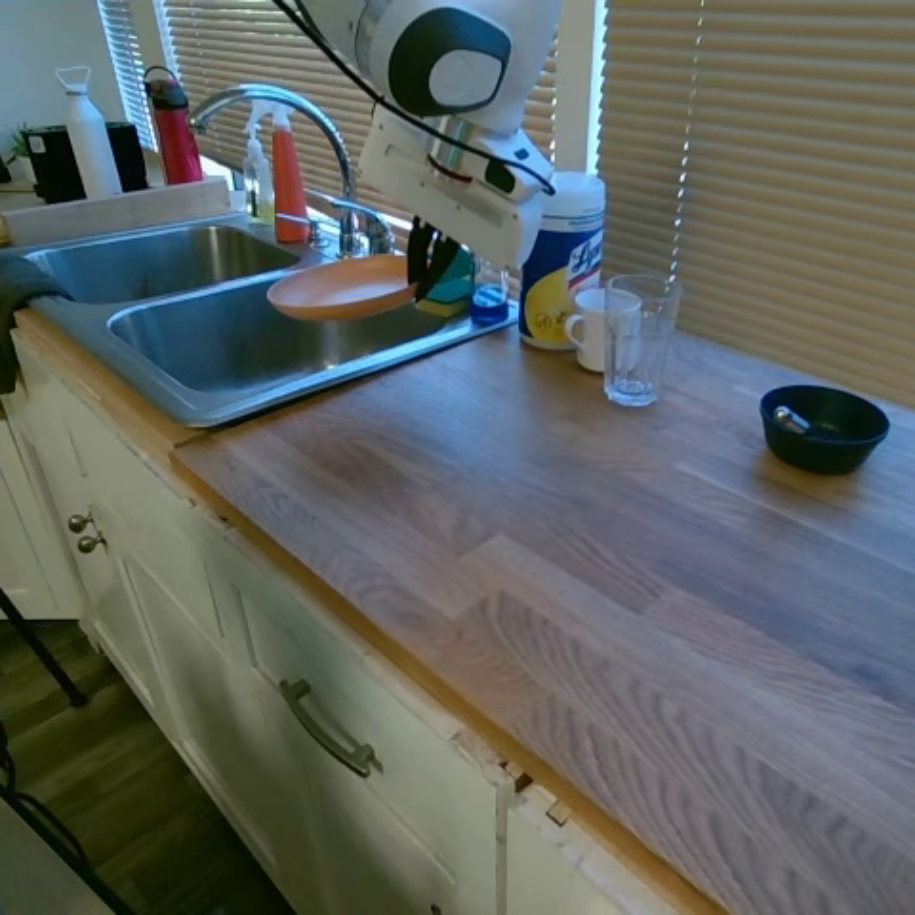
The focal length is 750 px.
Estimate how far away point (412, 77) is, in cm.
56.5
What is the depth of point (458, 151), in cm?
67.7
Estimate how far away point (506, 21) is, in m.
0.59
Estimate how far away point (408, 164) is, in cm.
74.0
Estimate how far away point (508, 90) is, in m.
0.64
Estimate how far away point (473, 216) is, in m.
0.73
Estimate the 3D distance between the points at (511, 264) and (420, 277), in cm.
12.7
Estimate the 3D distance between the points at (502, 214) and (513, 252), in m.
0.04
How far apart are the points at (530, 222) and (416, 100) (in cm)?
16.6
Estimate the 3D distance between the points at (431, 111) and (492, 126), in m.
0.08
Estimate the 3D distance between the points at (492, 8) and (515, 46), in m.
0.04
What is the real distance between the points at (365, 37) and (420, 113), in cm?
6.6
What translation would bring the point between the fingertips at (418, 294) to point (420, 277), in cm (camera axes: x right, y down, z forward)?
0.4, -1.4, -2.1
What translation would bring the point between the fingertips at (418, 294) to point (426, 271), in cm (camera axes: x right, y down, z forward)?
1.2, -1.7, -3.4
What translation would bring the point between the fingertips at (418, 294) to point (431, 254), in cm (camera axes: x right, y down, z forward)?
2.0, -3.1, -4.9
